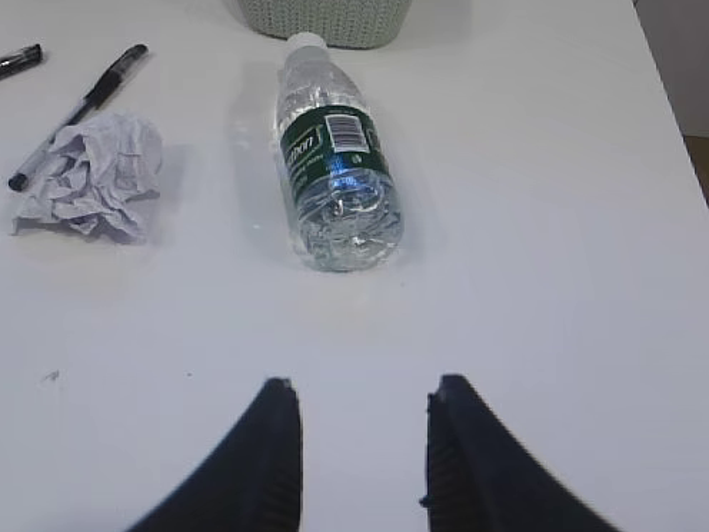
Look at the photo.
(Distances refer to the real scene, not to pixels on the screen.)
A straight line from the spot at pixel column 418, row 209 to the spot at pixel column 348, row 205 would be 0.088 m long.
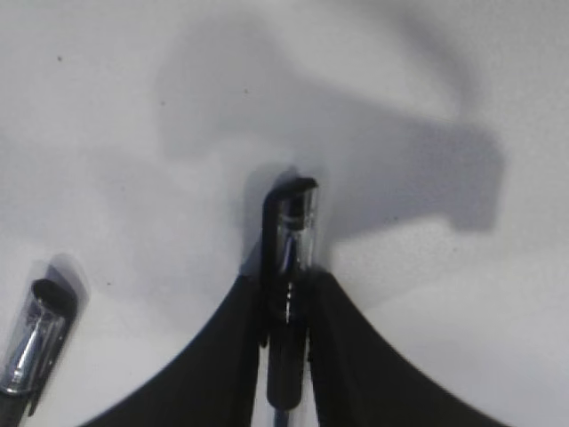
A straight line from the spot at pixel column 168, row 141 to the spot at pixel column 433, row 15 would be 0.066 m long.
